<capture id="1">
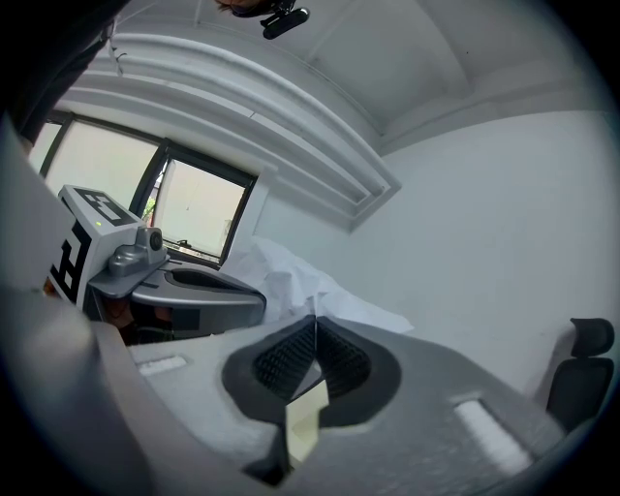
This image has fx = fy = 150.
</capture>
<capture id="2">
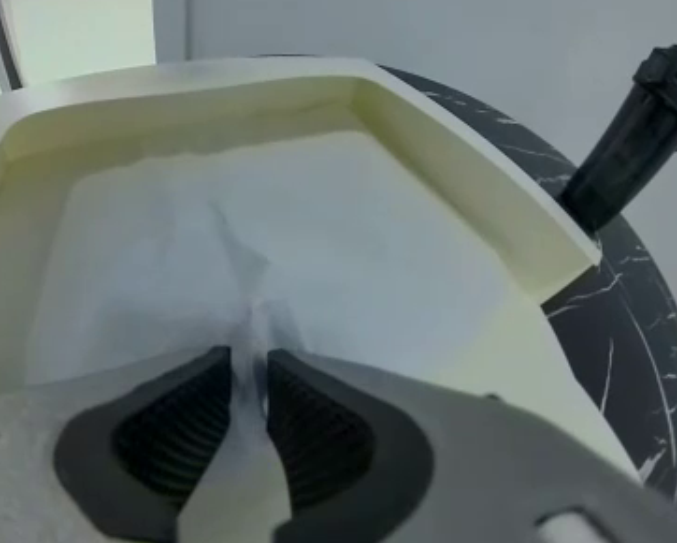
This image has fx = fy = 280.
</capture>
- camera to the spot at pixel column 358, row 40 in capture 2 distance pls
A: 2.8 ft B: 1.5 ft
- A: 2.8 ft
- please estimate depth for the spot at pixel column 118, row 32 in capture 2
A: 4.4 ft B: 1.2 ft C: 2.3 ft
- C: 2.3 ft
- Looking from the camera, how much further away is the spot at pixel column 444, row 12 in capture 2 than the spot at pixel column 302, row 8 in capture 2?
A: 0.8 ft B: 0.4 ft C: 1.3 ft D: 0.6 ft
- B: 0.4 ft
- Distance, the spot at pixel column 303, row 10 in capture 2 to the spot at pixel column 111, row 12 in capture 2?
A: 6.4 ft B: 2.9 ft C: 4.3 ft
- B: 2.9 ft
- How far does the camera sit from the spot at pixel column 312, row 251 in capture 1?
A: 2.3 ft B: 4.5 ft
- B: 4.5 ft
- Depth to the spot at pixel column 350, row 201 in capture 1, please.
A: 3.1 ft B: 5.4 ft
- B: 5.4 ft
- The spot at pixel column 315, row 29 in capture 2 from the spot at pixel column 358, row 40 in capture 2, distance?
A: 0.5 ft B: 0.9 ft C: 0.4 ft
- A: 0.5 ft
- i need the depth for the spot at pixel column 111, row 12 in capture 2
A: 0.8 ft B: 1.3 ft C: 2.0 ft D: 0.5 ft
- C: 2.0 ft
